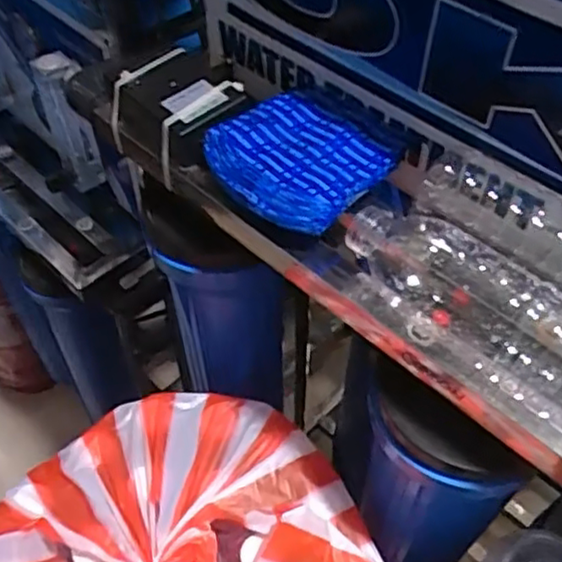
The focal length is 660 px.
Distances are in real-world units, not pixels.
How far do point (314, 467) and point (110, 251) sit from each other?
464 millimetres

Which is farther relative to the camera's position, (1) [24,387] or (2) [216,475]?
(1) [24,387]

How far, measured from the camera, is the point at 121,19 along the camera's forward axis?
0.64m

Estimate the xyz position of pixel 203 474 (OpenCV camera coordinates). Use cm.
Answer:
(-6.5, 16.2, 56.2)

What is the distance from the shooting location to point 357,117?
1.504ft

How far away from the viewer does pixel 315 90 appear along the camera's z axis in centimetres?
48.8

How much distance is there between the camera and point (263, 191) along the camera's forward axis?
1.354ft

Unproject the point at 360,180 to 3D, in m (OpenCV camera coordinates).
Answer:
(0.051, -0.065, 0.420)

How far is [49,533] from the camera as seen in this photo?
53.2cm

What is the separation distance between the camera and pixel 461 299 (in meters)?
0.40

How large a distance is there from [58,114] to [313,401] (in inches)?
36.75

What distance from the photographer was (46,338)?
131.6cm

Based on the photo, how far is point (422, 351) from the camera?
386 millimetres

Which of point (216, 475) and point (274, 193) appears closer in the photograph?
point (274, 193)

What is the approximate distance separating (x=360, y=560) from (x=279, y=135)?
32.3 centimetres

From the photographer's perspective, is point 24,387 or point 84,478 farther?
point 24,387

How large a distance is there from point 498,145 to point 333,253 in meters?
0.13

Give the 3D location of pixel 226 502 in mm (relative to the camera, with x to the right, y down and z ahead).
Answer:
(-43, 174, 528)

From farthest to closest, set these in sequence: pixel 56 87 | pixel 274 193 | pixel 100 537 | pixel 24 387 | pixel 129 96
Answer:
pixel 24 387
pixel 56 87
pixel 100 537
pixel 129 96
pixel 274 193

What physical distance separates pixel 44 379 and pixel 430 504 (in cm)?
111.8

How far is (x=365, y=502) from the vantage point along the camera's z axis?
22.16 inches

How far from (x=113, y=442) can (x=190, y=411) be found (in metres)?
0.07

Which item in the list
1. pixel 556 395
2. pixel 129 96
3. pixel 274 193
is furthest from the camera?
pixel 129 96
